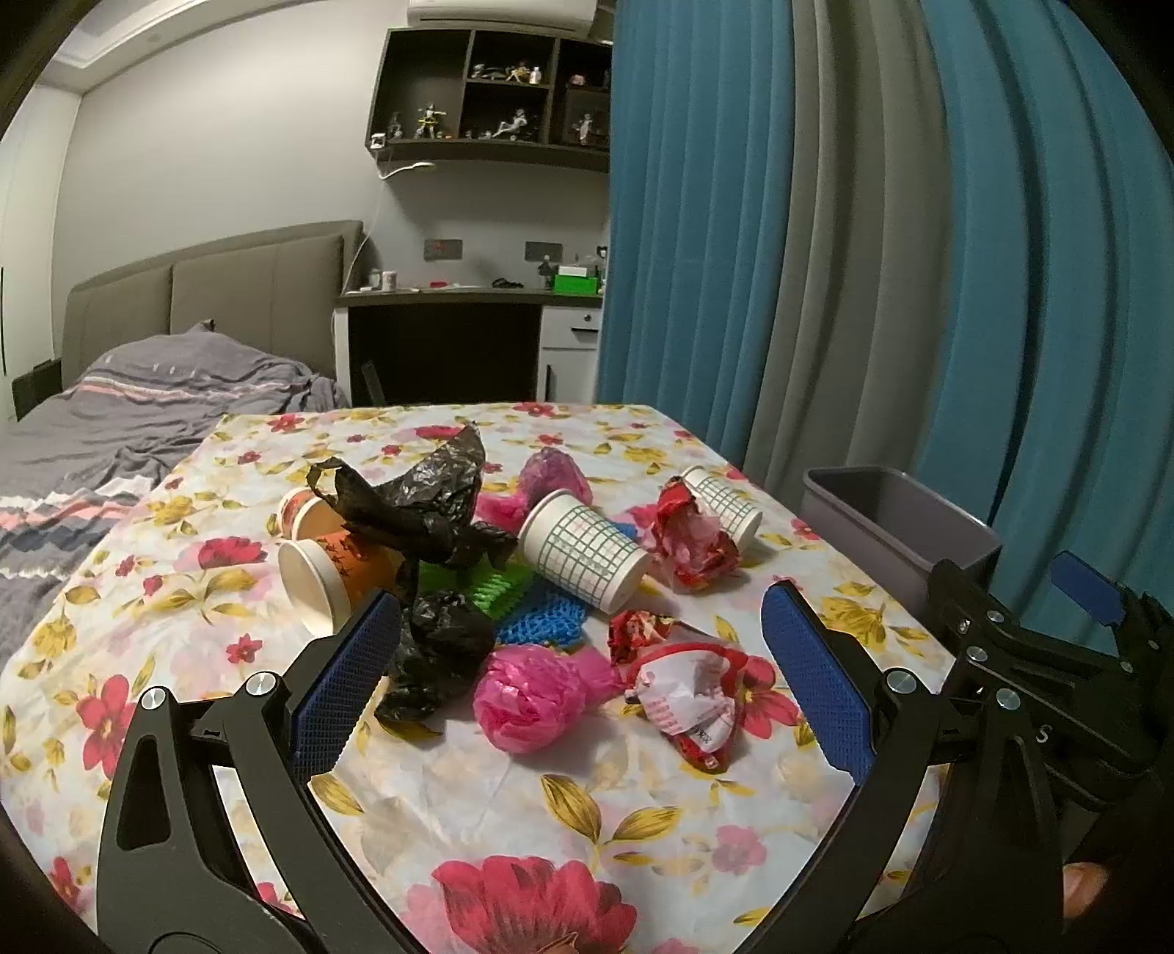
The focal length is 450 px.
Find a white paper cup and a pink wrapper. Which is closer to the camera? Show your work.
White paper cup: at (572, 544), depth ~ 29.6 cm
Pink wrapper: at (532, 690), depth ~ 20.2 cm
Compare the depths: 20.2 < 29.6
Answer: pink wrapper
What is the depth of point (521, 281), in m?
1.93
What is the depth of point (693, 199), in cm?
89.4
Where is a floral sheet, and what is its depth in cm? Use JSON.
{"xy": [593, 842], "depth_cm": 15.6}
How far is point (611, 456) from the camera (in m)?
0.59
